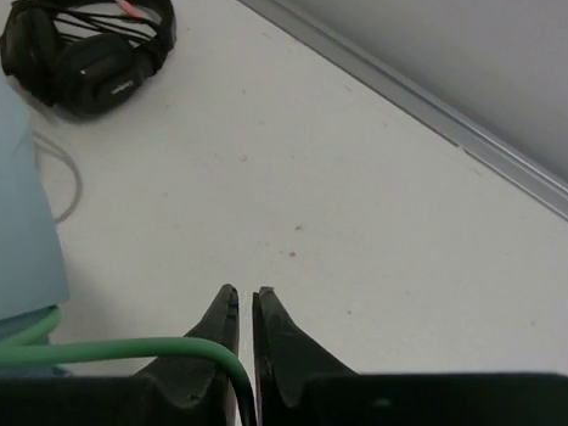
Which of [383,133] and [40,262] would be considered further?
[383,133]

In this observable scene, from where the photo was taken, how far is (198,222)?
1.401 ft

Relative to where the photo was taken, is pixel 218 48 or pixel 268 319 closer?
pixel 268 319

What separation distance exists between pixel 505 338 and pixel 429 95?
273 mm

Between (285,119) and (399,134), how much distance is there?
0.118 meters

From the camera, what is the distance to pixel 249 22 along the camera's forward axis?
0.545 metres

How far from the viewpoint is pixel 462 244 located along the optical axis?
0.452 m

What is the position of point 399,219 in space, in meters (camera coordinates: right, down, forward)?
(0.107, 0.006, 0.455)

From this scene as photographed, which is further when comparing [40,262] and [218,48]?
[218,48]

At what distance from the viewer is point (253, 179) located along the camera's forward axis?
1.490 ft

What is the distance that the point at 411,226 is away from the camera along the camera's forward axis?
453mm

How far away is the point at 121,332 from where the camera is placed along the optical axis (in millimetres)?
375

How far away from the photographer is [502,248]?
17.92 inches

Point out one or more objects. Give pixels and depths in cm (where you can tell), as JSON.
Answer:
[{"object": "back wall", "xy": [465, 27], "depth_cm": 49.3}, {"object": "green cable", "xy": [100, 353]}, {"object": "headphones", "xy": [102, 69], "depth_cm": 41.8}]

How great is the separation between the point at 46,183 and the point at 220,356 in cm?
39.6

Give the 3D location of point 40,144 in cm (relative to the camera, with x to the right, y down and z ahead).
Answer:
(-23.0, -6.5, 43.7)

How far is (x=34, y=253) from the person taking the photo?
9.9cm

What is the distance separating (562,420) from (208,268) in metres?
0.387
